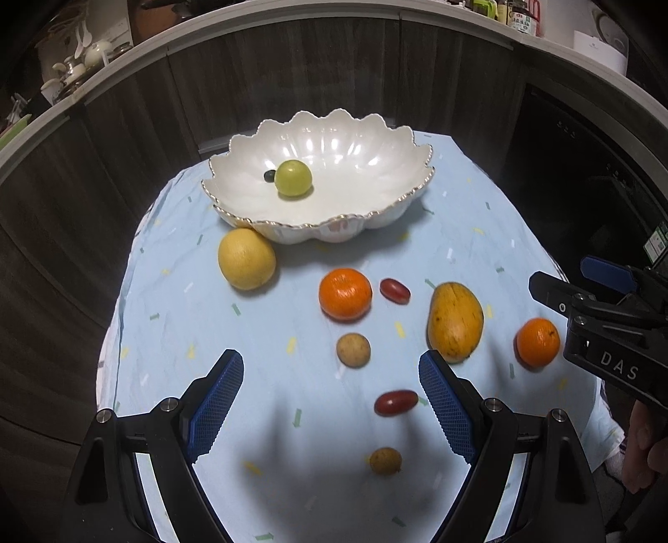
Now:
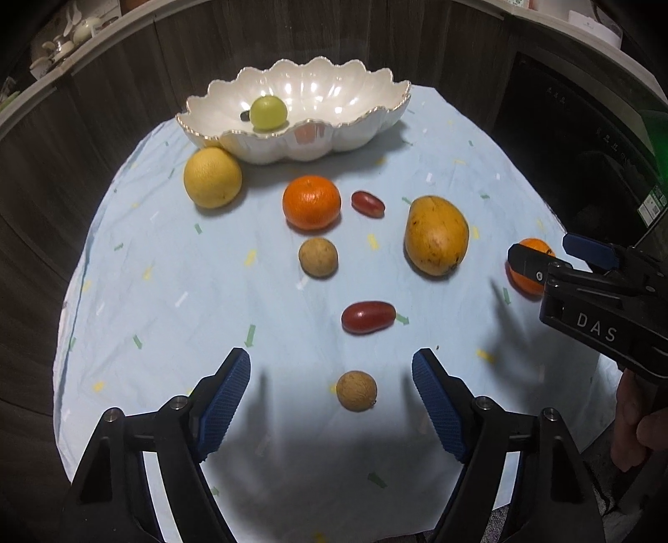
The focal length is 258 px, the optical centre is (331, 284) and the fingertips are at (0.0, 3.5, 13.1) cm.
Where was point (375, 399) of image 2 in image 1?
[401, 466]
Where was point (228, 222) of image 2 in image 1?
[265, 304]
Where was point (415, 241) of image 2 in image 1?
[437, 336]
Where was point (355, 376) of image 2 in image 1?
[385, 452]
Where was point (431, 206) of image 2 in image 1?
[452, 300]
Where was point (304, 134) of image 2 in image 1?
[338, 226]
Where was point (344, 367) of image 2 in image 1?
[377, 444]
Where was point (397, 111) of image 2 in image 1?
[422, 189]
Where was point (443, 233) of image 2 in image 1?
[461, 330]
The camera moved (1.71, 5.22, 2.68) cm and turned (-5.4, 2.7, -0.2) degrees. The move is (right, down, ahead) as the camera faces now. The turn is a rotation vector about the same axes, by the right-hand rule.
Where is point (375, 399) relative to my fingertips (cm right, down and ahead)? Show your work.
Same point in image 1: (401, 466)
Lens distortion: too large to triangulate
Depth by eye ≈ 13.1 cm
Right of the camera ≈ 2.4 cm
Down from the camera ≈ 6.4 cm
From the fingertips = (right, down, depth) − fingertips = (2.4, 6.4, 13.1) − (0.0, 3.5, 13.1) = (2.4, 2.9, 0.0) cm
Between the fingers? no
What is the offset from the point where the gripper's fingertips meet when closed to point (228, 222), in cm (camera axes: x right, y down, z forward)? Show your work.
Same point in image 1: (265, 304)
Lens distortion: too large to triangulate
Depth by eye ≈ 20.9 cm
Right of the camera ≈ -9.1 cm
Down from the camera ≈ -5.5 cm
From the fingertips = (right, down, depth) − fingertips = (-9.1, -5.5, 20.9) − (0.0, 3.5, 13.1) = (-9.1, -9.0, 7.8) cm
Between the fingers? no
